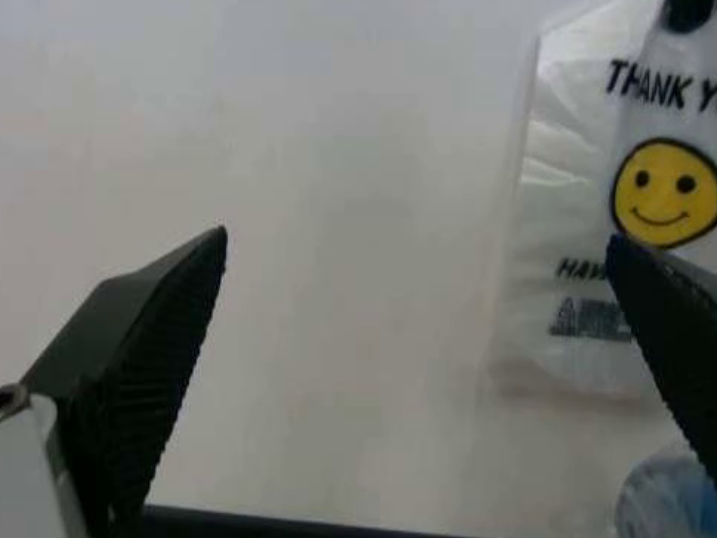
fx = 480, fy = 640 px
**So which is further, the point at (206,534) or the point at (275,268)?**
the point at (206,534)

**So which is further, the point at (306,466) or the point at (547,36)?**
the point at (306,466)

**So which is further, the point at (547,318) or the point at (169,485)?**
the point at (169,485)

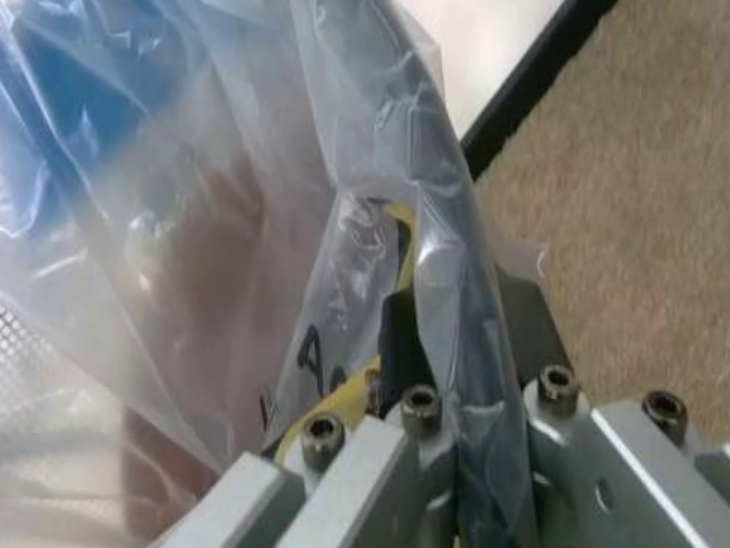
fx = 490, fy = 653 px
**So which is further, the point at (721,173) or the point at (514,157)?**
the point at (514,157)

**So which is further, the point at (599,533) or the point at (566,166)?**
the point at (566,166)

